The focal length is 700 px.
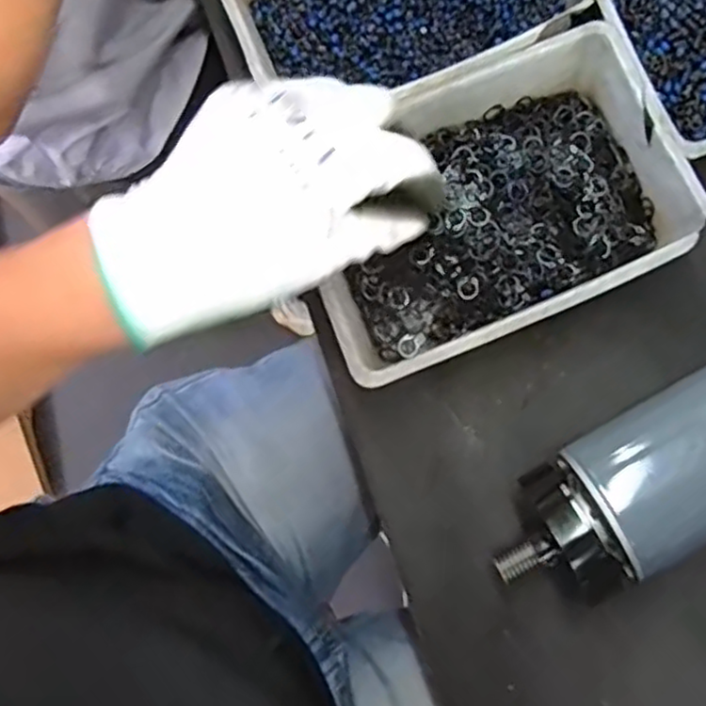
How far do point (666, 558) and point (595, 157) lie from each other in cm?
22.4

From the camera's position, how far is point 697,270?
39.3 cm

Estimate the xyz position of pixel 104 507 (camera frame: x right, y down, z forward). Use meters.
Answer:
(-0.167, 0.104, 0.491)

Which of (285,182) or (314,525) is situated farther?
(314,525)

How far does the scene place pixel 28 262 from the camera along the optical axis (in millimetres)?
312

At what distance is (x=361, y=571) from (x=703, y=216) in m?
0.448

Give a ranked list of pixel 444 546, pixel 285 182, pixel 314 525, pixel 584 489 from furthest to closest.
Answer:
1. pixel 314 525
2. pixel 444 546
3. pixel 584 489
4. pixel 285 182

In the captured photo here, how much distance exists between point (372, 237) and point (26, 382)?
172 millimetres

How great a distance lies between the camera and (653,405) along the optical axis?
1.121 feet

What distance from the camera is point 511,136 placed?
40.2cm

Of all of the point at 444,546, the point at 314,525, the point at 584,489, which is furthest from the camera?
the point at 314,525

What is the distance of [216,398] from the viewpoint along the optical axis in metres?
0.605

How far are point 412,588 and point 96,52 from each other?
522 mm

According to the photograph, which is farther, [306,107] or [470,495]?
[470,495]

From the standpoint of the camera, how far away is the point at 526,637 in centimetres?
37.4

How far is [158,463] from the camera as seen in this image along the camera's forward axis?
0.570m

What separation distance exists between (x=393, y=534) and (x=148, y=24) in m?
0.502

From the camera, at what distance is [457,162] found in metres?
0.400

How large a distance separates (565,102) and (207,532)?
379mm

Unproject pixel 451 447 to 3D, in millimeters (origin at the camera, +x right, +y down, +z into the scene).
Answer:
(57, 54, 401)

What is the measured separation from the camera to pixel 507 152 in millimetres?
400

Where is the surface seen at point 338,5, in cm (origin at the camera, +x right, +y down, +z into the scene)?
(-0.9, -22.3, 43.9)

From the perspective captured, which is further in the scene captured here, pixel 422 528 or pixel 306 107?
pixel 422 528
